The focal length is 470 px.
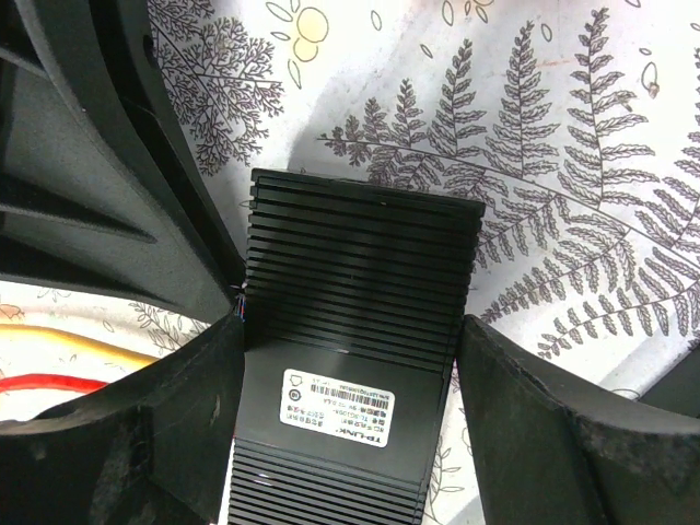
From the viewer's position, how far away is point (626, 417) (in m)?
0.069

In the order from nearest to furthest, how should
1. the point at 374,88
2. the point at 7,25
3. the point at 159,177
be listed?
the point at 7,25 < the point at 159,177 < the point at 374,88

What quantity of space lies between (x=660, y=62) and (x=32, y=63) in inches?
6.25

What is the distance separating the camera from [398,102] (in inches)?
5.89

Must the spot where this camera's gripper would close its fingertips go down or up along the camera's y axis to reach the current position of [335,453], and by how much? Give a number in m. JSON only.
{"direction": "down", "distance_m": 0.042}

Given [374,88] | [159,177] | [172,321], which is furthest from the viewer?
[172,321]

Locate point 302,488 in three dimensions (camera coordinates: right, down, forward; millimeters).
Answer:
(-16, 76, 157)

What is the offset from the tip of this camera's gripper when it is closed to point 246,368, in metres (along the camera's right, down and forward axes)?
(-0.034, 0.014, 0.002)

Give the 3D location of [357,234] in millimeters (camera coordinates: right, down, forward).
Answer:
(2, -8, 134)

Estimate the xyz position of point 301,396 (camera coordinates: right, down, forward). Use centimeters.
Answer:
(-1.5, 4.3, 15.0)

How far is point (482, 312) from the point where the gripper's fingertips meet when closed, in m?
0.044

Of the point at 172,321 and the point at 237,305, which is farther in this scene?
the point at 172,321

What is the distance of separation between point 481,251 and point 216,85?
105 mm

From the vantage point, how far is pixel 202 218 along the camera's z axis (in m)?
0.152

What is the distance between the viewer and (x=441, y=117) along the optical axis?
0.148 metres

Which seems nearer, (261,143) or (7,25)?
(7,25)

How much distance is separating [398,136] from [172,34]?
8.5 centimetres

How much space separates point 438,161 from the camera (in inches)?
5.93

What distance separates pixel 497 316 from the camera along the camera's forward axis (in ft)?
0.515

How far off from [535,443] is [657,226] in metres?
0.095

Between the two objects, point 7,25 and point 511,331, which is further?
point 511,331

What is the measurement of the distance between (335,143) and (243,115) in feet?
0.110

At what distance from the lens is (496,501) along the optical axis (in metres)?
0.105

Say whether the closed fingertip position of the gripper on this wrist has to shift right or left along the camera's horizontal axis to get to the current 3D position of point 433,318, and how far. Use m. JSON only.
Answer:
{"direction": "right", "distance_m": 0.023}

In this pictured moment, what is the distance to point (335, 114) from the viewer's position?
155 mm

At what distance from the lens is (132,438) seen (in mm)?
71

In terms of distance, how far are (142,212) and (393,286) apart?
73 mm
